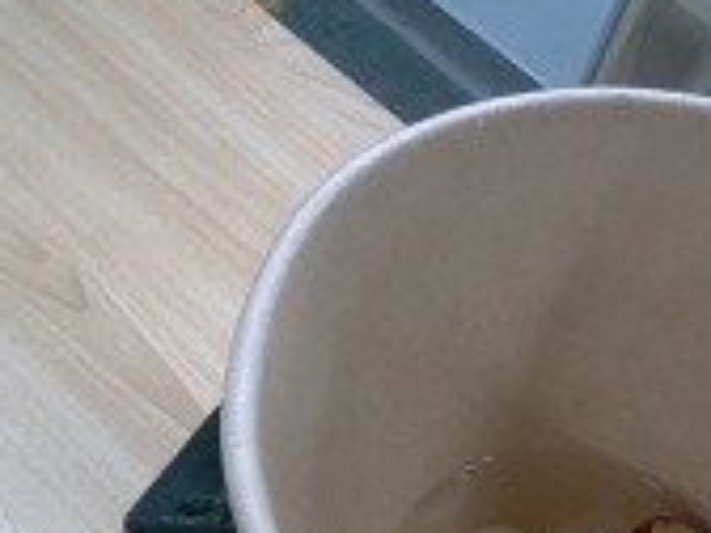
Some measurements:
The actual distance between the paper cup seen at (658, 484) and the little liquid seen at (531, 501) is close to 0.8 inches.
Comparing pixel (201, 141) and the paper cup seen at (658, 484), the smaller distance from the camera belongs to the paper cup seen at (658, 484).
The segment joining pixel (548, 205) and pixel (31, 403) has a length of 8.9 inches.
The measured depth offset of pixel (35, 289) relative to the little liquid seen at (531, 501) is 7.3 inches.
